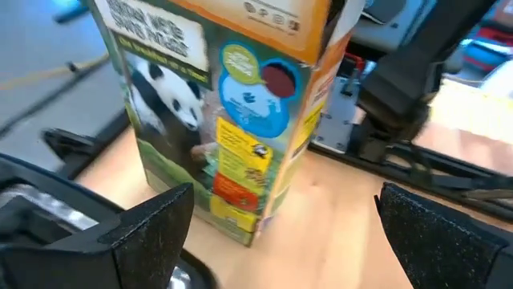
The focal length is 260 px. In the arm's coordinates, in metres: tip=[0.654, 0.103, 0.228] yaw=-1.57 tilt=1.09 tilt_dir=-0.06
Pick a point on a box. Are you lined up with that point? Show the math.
Box: at (227, 63)
Going straight down, the gripper lands: below the image
Error right in the image ~ -0.029 m
Error up in the image ~ 0.059 m
Image right, in the arm's axes = (cos(yaw), sin(yaw)) = (cos(-1.57), sin(-1.57)) = (0.001, -1.000)
Image up, in the arm's axes = (-sin(yaw), cos(yaw)) = (1.000, 0.001)
Move = error right * image right + error up * image up = -0.029 * (0.001, -1.000) + 0.059 * (1.000, 0.001) = (0.059, 0.029) m
New position = tip + move = (0.654, 0.103) + (0.059, 0.029) = (0.713, 0.132) m
Distance to move = sqrt(0.059**2 + 0.029**2) = 0.066 m
Lined up (within 0.02 m)? 0.066 >= 0.02, so no
